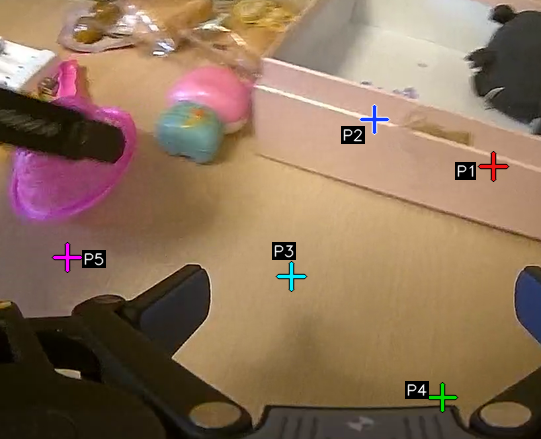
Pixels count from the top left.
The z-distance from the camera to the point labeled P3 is 24.7 cm.
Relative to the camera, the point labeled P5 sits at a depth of 24.5 cm.
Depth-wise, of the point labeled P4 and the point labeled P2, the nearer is the point labeled P4.
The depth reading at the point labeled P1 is 23.6 cm.
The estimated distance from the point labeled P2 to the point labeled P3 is 9.1 cm.
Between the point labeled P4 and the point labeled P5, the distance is 19.5 cm.
